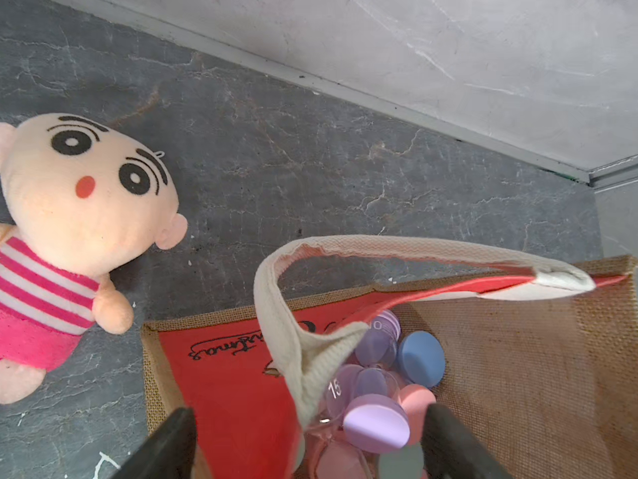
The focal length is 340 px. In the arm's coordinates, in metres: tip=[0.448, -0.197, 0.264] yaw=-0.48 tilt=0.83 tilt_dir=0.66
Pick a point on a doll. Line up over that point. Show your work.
Doll: at (65, 242)
Where the gripper would land: (200, 366)
Error right in the image ~ -0.102 m
Error up in the image ~ 0.080 m
Image right, in the arm's axes = (cos(yaw), sin(yaw)) = (cos(-0.48), sin(-0.48)) = (0.887, -0.462)
Image up, in the arm's axes = (-sin(yaw), cos(yaw)) = (0.462, 0.887)
Move = error right * image right + error up * image up = -0.102 * (0.887, -0.462) + 0.080 * (0.462, 0.887) = (-0.054, 0.118) m
New position = tip + move = (0.448, -0.197) + (-0.054, 0.118) = (0.394, -0.079) m
Length of the move = sqrt((-0.054)**2 + 0.118**2) = 0.130 m
Lined up already (within 0.02 m)? 0.130 >= 0.02, so no
